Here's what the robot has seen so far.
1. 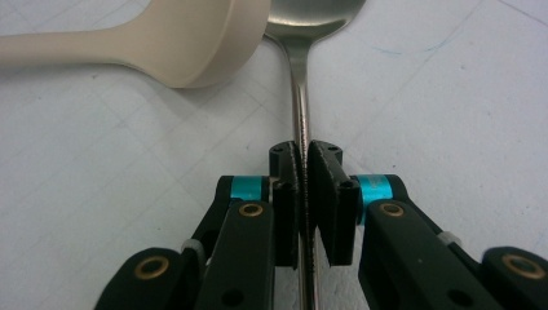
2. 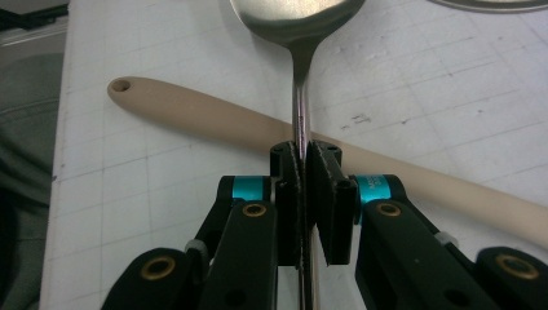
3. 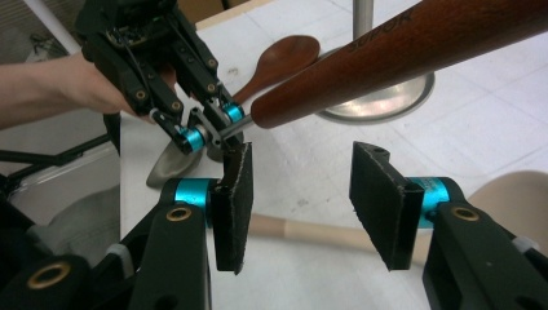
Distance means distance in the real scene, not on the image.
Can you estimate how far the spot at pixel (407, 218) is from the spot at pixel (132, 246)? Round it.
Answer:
7 cm.
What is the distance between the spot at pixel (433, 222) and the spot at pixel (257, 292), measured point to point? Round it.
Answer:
16 cm.
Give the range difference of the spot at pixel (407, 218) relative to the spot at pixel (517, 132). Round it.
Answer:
-16 cm.
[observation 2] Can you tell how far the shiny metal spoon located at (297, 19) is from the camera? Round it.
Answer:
13 cm.
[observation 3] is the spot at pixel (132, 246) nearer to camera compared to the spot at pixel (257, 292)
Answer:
Yes.
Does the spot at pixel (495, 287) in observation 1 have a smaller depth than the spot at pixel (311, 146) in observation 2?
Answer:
Yes.
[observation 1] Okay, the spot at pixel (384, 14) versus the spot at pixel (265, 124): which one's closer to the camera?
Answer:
The spot at pixel (265, 124).
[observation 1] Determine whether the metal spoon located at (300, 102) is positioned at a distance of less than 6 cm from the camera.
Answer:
No.
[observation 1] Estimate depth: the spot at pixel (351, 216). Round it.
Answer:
7 cm.
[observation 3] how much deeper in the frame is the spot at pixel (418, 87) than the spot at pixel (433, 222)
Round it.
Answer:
22 cm.
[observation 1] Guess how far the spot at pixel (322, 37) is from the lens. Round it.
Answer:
13 cm.
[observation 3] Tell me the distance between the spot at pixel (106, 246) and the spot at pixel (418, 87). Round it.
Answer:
40 cm.
